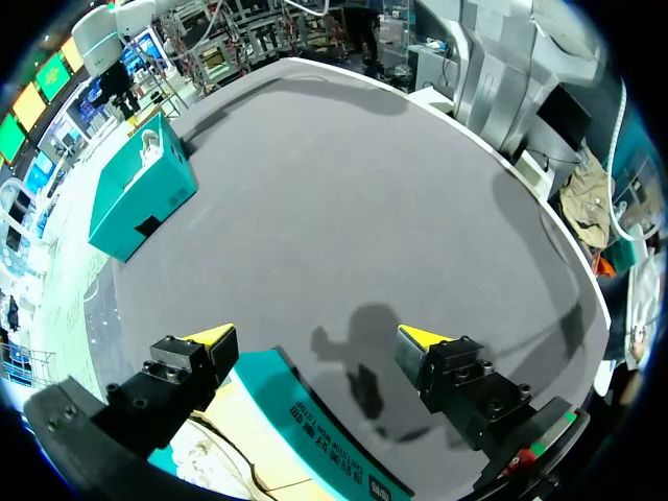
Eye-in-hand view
From the camera, how far is point (316, 372)?
around 28.0 cm
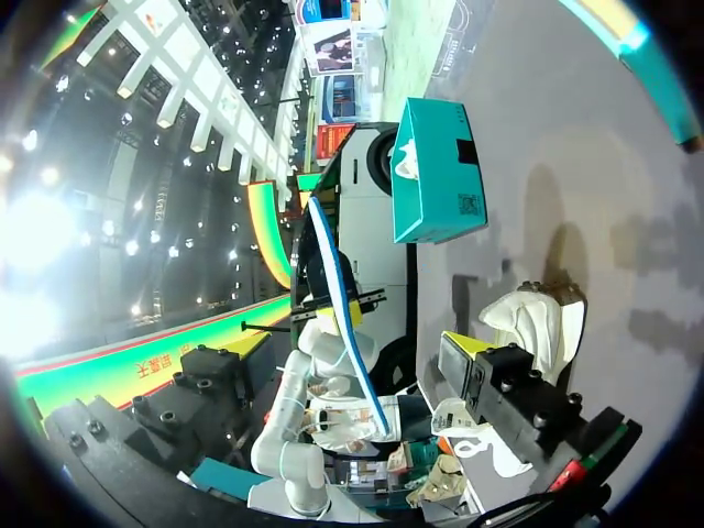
From the camera, how far is point (329, 172)?
around 280.4 cm
